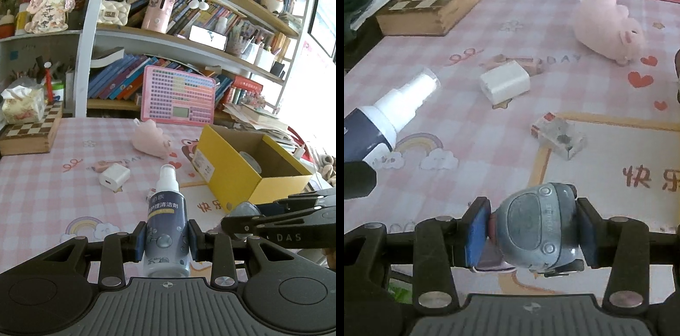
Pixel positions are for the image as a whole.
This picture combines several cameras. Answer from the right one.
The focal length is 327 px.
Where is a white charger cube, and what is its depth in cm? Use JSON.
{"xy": [505, 82], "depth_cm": 38.2}
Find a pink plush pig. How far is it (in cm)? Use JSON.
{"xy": [606, 25], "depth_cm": 40.4}
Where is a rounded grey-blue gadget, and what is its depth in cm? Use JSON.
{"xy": [536, 225], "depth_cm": 12.4}
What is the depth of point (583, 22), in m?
0.427
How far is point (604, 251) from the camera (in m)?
0.092
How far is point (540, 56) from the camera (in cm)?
45.7
